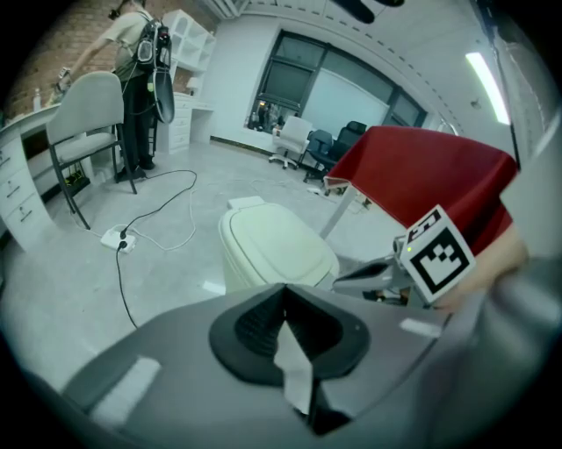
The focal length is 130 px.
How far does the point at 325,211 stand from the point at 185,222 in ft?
4.063

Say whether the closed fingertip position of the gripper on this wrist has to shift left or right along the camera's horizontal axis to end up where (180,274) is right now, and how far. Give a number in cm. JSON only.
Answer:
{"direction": "left", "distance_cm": 45.4}

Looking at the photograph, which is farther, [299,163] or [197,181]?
[299,163]

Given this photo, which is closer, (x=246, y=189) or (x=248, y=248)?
(x=248, y=248)

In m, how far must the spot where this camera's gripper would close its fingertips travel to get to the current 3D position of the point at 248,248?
0.151

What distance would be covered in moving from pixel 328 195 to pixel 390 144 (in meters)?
1.469

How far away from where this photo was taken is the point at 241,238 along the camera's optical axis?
0.257 m

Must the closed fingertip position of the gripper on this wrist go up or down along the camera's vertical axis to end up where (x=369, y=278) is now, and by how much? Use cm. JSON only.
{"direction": "down", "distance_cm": 2.9}

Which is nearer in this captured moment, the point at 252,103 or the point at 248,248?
the point at 248,248

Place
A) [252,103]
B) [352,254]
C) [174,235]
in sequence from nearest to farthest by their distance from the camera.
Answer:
[174,235], [352,254], [252,103]

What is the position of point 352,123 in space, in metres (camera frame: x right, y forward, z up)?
(1.083, 1.602, 1.504)

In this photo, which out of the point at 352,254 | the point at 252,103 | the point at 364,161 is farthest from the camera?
the point at 252,103

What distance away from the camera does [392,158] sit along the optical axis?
320 millimetres

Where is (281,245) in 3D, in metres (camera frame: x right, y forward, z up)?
(0.000, 0.275, -0.051)

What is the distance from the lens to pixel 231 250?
245 millimetres

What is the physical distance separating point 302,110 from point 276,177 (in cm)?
170.1

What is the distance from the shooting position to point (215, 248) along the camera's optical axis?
0.645m

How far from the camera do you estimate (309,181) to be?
1952mm

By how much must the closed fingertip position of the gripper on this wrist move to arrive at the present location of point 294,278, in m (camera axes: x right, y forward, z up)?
(0.016, 0.116, -0.049)

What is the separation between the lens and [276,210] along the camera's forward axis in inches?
14.46

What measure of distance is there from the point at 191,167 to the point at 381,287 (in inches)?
64.35

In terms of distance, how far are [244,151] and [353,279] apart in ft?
8.324

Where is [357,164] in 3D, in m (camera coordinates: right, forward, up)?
(0.373, 0.567, 0.280)

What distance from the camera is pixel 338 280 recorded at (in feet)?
0.677

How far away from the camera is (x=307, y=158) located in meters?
2.467

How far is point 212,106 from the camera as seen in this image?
160.0 cm

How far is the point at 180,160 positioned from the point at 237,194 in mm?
921
